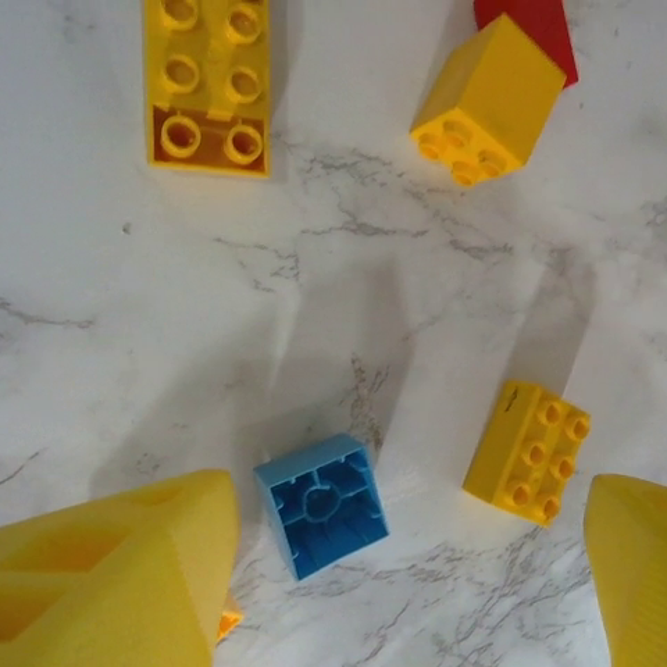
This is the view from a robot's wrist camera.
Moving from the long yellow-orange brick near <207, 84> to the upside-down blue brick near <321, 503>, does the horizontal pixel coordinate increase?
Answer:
Yes
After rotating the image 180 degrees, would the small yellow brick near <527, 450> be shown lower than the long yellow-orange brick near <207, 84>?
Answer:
No
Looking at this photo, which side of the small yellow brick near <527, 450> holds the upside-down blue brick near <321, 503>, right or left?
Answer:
Left
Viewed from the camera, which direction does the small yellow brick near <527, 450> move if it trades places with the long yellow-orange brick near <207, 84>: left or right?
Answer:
Left
